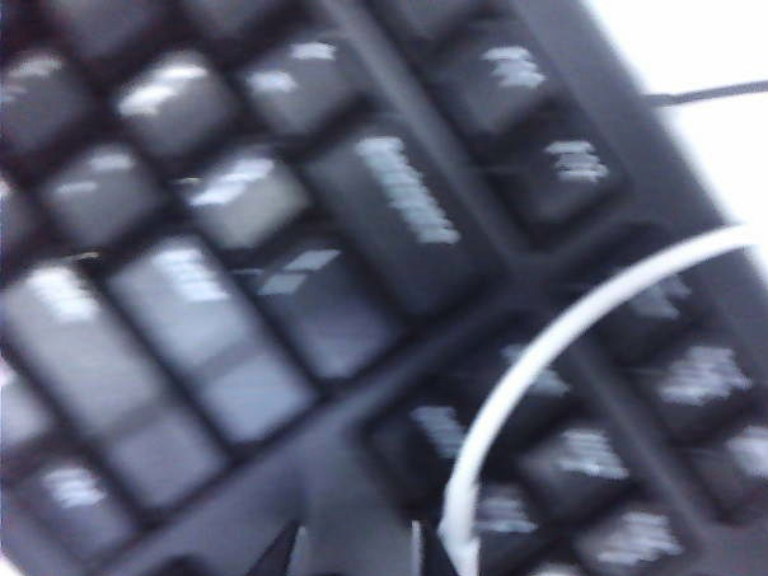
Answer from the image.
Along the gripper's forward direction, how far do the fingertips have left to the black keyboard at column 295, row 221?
3.0 cm.
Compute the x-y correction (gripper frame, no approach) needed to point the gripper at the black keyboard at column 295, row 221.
1.2 cm to the left, 4.1 cm up.
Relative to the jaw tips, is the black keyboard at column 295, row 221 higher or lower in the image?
Higher.
